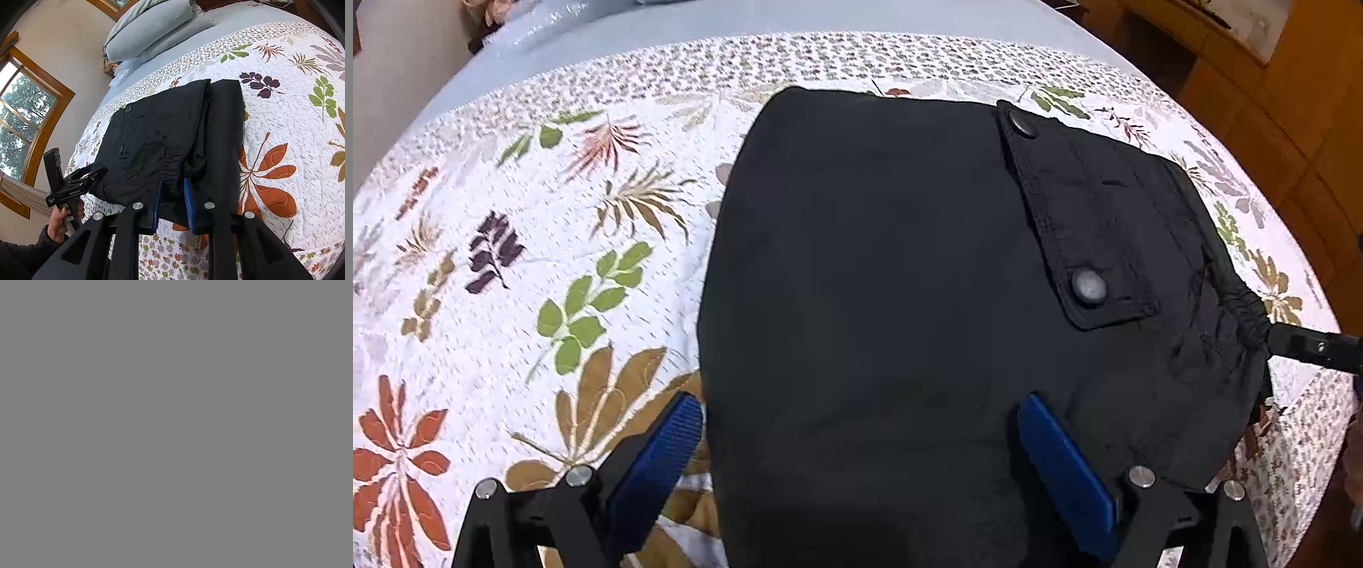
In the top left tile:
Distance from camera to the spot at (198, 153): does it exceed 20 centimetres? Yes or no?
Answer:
No.
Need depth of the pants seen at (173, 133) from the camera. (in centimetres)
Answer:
The pants seen at (173, 133) appears at a camera distance of 15.7 centimetres.
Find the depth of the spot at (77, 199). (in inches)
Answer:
In camera coordinates, the spot at (77, 199) has a depth of 8.7 inches.
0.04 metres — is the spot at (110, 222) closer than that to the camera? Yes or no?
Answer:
No.
